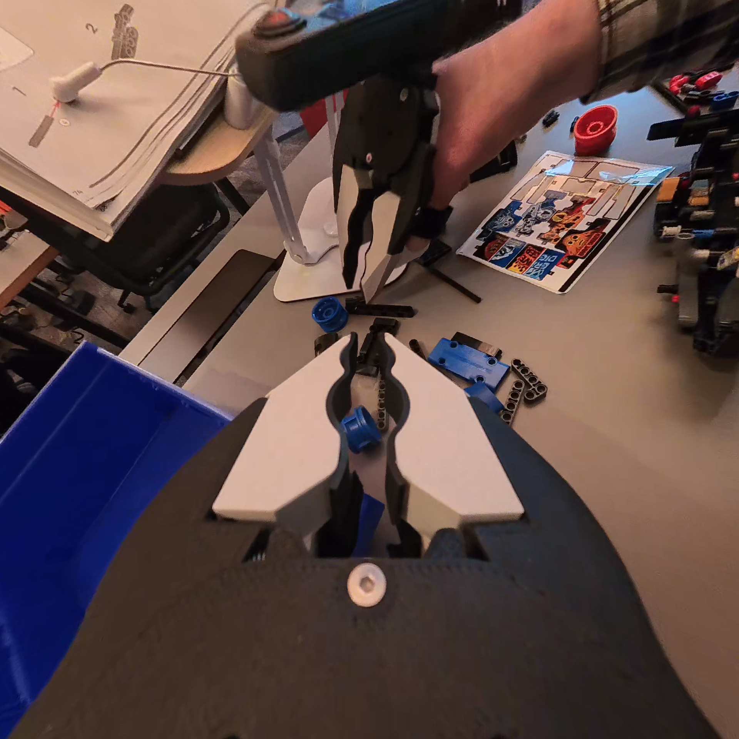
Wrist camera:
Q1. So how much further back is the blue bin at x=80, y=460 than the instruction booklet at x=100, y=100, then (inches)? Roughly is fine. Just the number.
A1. 5

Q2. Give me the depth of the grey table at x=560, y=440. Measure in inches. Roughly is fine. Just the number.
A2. 8

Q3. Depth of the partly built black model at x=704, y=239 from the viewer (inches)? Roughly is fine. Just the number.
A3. 7

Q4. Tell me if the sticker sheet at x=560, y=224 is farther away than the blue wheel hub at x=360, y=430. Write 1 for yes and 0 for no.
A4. 1

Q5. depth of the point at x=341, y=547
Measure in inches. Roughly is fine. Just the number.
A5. 8

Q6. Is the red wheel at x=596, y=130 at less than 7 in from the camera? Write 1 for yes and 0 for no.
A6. 0

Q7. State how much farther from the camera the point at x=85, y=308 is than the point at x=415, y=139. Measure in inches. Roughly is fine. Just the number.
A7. 90

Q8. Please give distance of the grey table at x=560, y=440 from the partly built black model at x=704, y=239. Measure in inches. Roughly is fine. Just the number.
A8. 5

